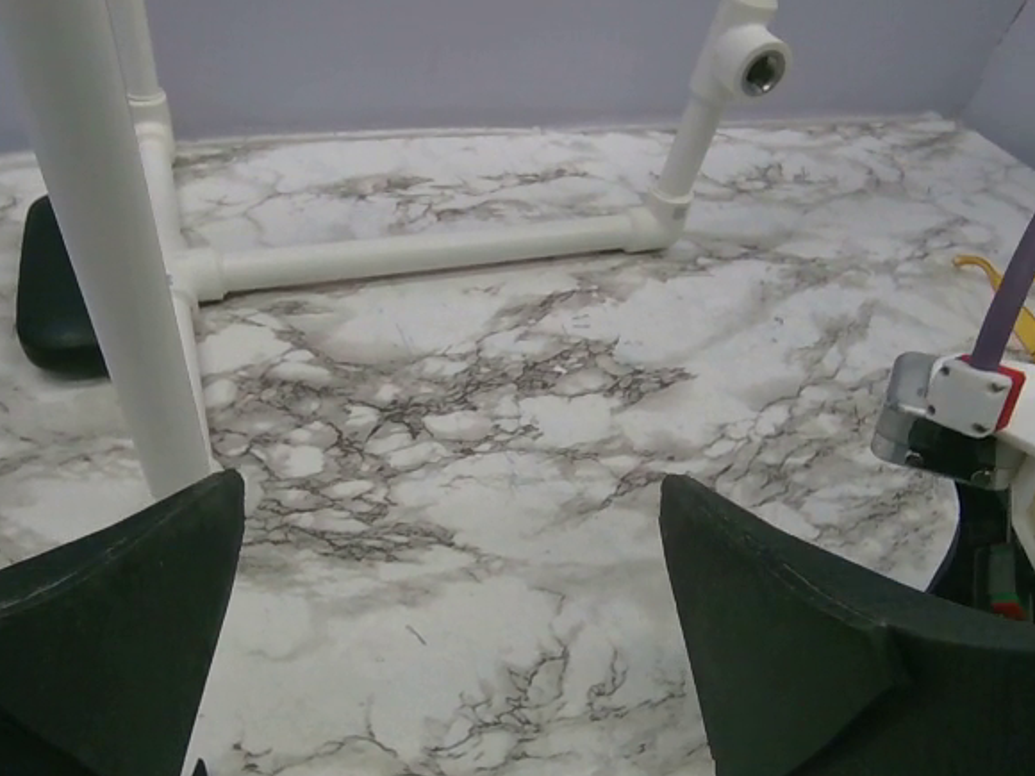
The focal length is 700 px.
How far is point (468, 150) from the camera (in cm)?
63.1
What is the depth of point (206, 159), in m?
0.569
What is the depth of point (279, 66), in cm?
58.0
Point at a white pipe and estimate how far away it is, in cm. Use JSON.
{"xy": [50, 8], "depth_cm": 15.4}
